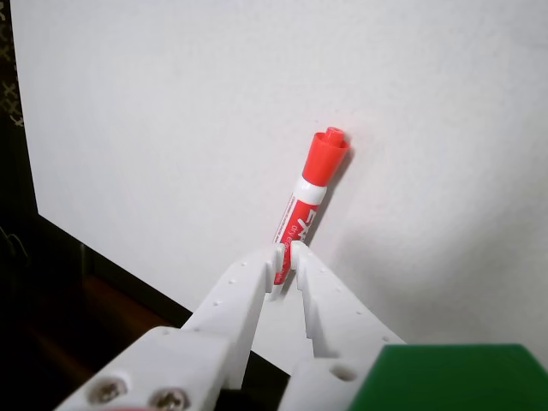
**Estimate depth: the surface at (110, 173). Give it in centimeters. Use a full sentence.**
The depth of the surface at (110, 173) is 25.7 cm.

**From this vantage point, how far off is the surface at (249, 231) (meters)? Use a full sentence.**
The z-distance from the camera to the surface at (249, 231) is 0.207 m.

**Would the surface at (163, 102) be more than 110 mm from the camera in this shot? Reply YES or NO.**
YES

